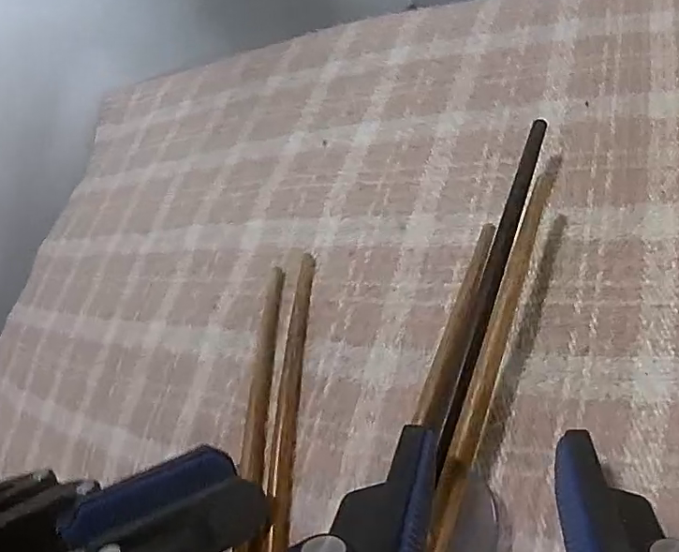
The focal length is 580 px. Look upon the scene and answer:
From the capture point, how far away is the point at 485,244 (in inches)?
6.57

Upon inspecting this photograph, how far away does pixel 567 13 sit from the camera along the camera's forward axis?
0.208 meters

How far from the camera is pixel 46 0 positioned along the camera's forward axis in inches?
14.07

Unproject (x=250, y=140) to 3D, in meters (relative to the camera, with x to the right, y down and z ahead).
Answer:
(-0.046, -0.066, 0.278)

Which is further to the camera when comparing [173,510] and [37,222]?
[37,222]

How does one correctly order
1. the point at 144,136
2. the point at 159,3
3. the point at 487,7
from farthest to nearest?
the point at 159,3, the point at 144,136, the point at 487,7

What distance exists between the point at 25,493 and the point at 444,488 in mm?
137

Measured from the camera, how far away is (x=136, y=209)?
31.2 centimetres

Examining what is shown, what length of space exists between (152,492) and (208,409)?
0.049 m

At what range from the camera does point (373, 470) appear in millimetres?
154

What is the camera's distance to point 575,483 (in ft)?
0.308

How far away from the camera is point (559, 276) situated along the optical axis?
15.2cm

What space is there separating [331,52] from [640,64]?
160 mm

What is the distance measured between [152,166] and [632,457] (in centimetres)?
29.8

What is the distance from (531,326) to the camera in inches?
5.87

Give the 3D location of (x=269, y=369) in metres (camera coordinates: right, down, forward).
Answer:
(-0.025, 0.031, 0.194)

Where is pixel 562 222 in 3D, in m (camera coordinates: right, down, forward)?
(0.065, -0.016, 0.160)

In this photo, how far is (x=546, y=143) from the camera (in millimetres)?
178

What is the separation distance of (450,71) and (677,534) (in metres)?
0.191

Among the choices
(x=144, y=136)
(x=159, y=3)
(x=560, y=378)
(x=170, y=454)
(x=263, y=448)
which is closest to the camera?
(x=560, y=378)

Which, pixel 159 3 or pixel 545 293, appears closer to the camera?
pixel 545 293

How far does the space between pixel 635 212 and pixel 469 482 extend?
89 mm
